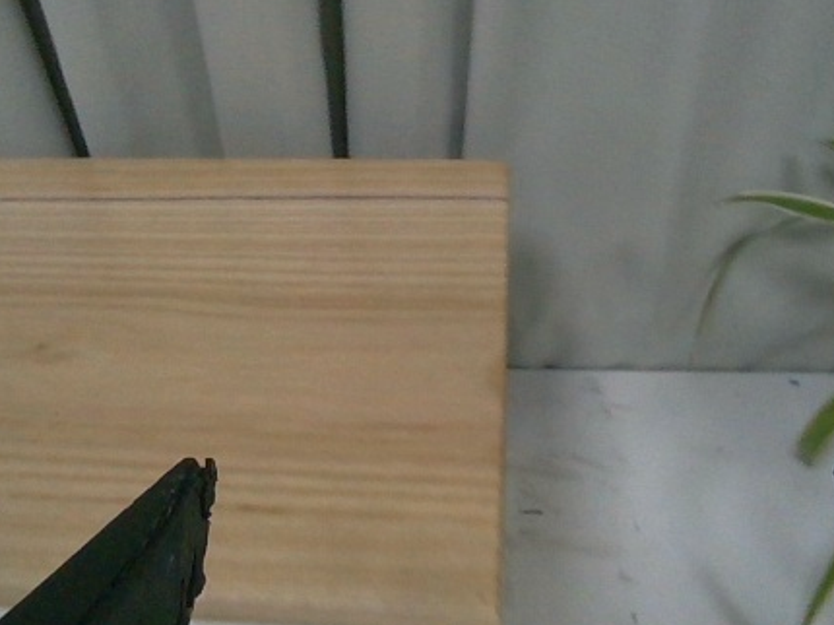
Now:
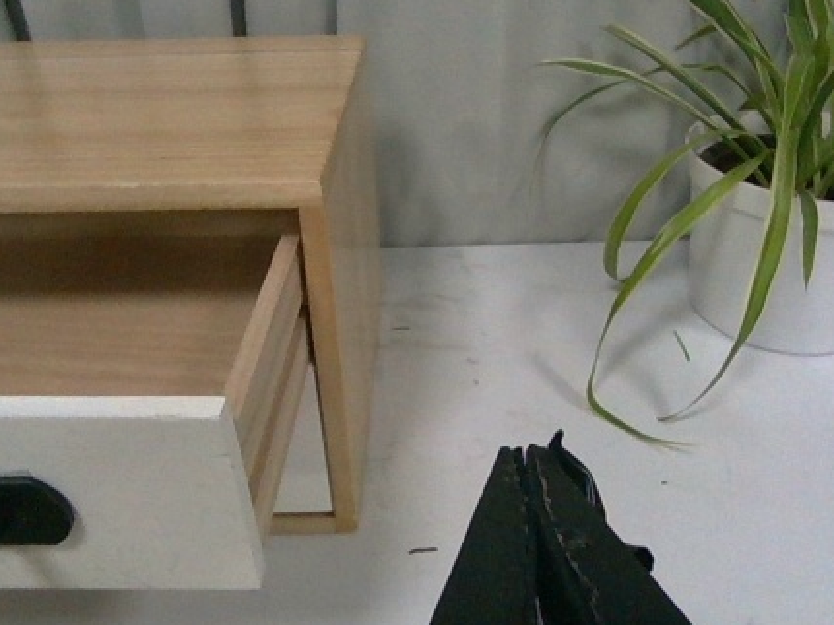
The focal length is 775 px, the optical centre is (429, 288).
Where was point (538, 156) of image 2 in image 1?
[709, 282]
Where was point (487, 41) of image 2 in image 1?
[661, 152]
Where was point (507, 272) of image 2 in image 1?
[658, 420]
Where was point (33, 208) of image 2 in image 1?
hidden
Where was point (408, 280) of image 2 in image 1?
[535, 427]
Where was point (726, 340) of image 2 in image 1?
out of view
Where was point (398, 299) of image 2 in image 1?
[525, 460]
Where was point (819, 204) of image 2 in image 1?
out of view
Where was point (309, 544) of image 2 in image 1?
out of view
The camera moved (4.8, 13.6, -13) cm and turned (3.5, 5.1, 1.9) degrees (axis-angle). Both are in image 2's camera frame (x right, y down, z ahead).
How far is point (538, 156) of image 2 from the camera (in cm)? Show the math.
Match in image 1: (709, 282)
Lens distortion: small
Corrected for the turn = (709, 282) rotated by (-3.5, -5.1, -1.9) degrees = (634, 321)
Disparity in y = 321 - 156 = 165 px
Pixels from centre = 321 - 288 = 33 px
Depth = (focal length * move down - pixels from centre * move ahead) / disparity = (775 * 13.6 - 33 * (-13)) / 165 = (10540 - (-429)) / 165 = 10969 / 165 = 66.5 cm
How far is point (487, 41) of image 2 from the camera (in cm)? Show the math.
Match in image 1: (661, 152)
Lens distortion: small
Corrected for the turn = (661, 152) rotated by (-3.5, -5.1, -1.9) degrees = (582, 197)
Disparity in y = 197 - 41 = 156 px
Pixels from centre = 197 - 288 = -91 px
Depth = (focal length * move down - pixels from centre * move ahead) / disparity = (775 * 13.6 - (-91) * (-13)) / 156 = (10540 - 1183) / 156 = 9357 / 156 = 60.0 cm
